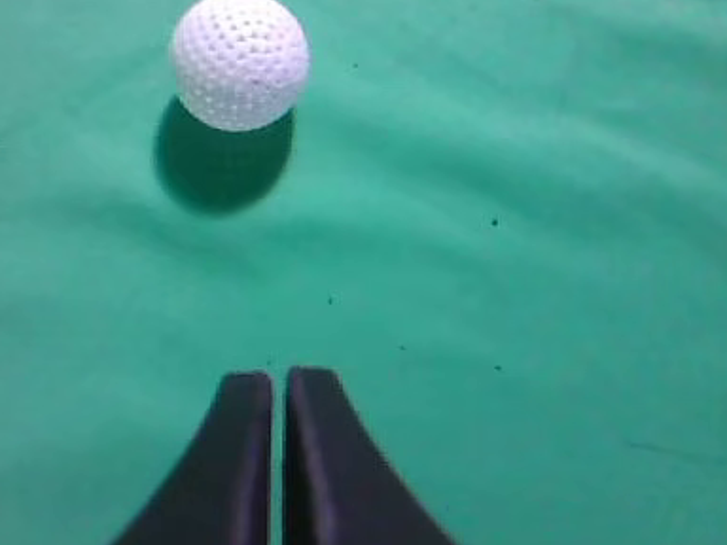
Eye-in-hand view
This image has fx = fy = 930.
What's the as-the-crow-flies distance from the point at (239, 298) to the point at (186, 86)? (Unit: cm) roughly 6.3 centimetres
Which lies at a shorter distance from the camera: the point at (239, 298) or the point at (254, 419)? the point at (254, 419)
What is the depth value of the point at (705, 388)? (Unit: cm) roughly 27.4 centimetres
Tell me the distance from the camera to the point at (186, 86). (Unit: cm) roughly 25.3 centimetres
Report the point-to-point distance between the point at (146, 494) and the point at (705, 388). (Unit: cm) roughly 15.7 centimetres
